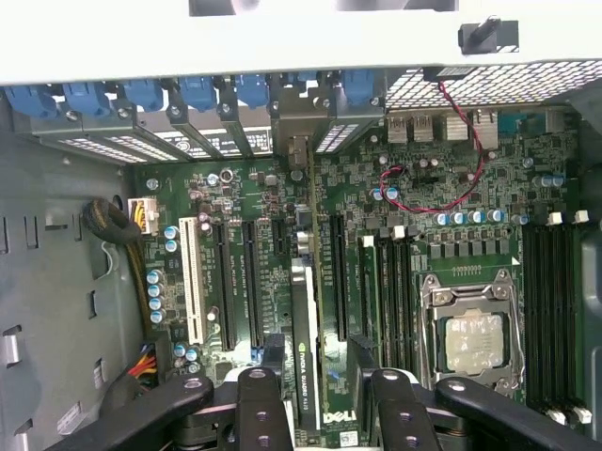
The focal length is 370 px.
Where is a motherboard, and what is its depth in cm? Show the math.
Position in the image: (260, 248)
Edges: (152, 313), (572, 262)
Span in pixels = √((572 - 152)² + (313 - 262)²) = 423 px
Actual span ≈ 30.7 cm
Depth = focal length · actual span / span in pixels = 370 · 30.7 / 423 = 26.9 cm
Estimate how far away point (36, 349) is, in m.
0.153
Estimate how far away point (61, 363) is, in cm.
17.0
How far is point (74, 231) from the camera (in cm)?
18.8
